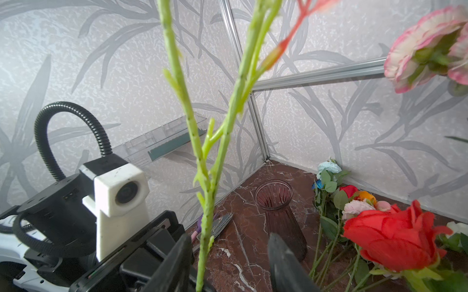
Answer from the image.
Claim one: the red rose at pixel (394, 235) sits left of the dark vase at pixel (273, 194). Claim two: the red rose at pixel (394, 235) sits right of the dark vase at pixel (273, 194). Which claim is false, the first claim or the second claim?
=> the first claim
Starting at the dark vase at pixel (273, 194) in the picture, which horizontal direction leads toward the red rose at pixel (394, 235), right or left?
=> right
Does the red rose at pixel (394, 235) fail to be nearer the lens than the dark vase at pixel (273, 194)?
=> no
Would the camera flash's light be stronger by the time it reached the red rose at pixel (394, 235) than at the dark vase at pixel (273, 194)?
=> yes
